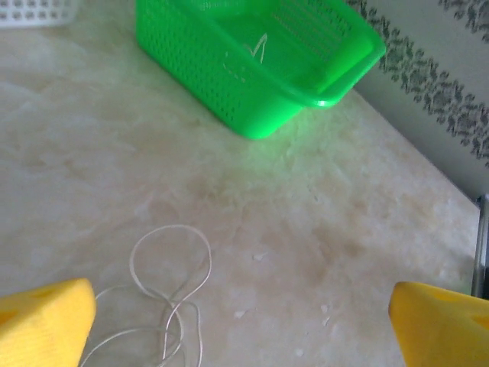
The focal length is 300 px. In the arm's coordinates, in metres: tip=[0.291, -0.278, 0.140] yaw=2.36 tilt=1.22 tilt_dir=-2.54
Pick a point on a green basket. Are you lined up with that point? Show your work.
Green basket: at (211, 50)
Spot straight below the gripper: (147, 364)
Offset right in the image: about -0.010 m (as if seen from straight overhead; perspective puts the point's pixel right of the landing spot)
Offset up in the image: about 0.233 m
Image right, in the arm's axes = (cos(yaw), sin(yaw)) = (cos(2.36), sin(2.36)) = (-0.710, 0.704)
Image up, in the arm's axes = (-sin(yaw), cos(yaw)) = (-0.704, -0.710)
Move = offset right * image right + offset up * image up = -0.010 * (-0.710, 0.704) + 0.233 * (-0.704, -0.710) = (-0.157, -0.172) m
Target = tip + move = (0.291, -0.278) + (-0.157, -0.172) = (0.134, -0.450) m
Length of the move = sqrt((-0.157)^2 + (-0.172)^2) = 0.233 m
Lined up (within 0.02 m)? 0.233 >= 0.02, so no
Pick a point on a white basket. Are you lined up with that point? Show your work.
White basket: at (17, 13)
Spot straight below the gripper: (147, 364)
Offset right in the image: about -0.171 m
Offset up in the image: about 0.245 m
Image right, in the arm's axes = (cos(yaw), sin(yaw)) = (cos(2.36), sin(2.36)) = (-0.710, 0.704)
Image up, in the arm's axes = (-sin(yaw), cos(yaw)) = (-0.704, -0.710)
Move = offset right * image right + offset up * image up = -0.171 * (-0.710, 0.704) + 0.245 * (-0.704, -0.710) = (-0.051, -0.294) m
Target = tip + move = (0.291, -0.278) + (-0.051, -0.294) = (0.240, -0.572) m
Length of the move = sqrt((-0.051)^2 + (-0.294)^2) = 0.298 m
Lined up (within 0.02 m)? 0.298 >= 0.02, so no
